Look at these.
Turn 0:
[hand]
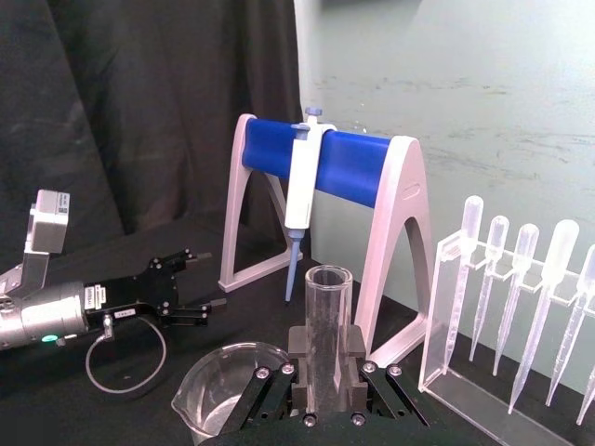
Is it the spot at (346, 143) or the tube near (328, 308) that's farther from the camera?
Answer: The spot at (346, 143)
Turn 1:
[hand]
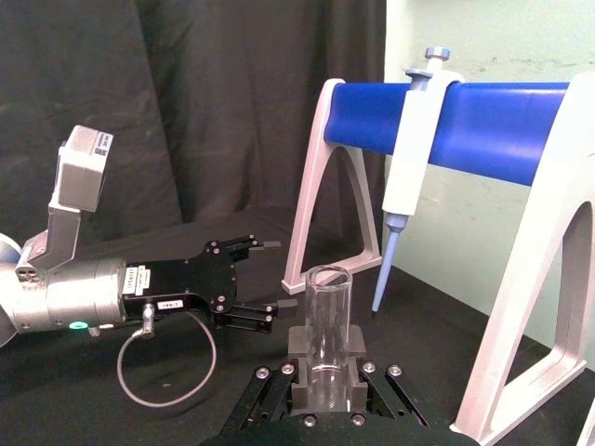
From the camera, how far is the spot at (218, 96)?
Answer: 71.8 cm
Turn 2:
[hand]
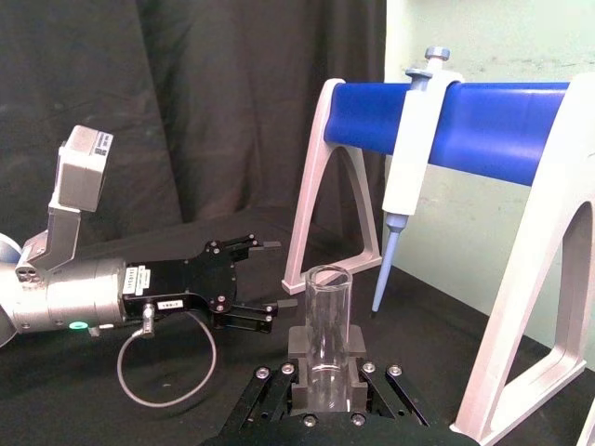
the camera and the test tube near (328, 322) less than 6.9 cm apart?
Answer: No
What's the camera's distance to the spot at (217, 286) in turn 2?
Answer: 33.0 cm
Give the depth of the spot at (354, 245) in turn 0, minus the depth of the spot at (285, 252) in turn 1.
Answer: 41.0 cm
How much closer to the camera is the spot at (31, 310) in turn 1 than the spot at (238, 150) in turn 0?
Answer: 26.4 cm
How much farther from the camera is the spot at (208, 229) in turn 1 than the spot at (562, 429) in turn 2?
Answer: 42.7 cm
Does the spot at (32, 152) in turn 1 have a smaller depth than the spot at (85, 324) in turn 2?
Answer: No
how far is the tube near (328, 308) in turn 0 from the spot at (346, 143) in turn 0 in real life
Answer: 28.7 cm
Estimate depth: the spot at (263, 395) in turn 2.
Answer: 13.3 cm
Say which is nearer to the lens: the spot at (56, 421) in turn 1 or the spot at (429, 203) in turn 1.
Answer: The spot at (56, 421) in turn 1
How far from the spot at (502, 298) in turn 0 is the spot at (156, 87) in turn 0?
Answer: 85.1 cm
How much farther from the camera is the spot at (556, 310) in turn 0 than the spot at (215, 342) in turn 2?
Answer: 25.7 cm
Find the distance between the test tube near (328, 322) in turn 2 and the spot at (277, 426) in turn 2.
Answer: 4.7 cm
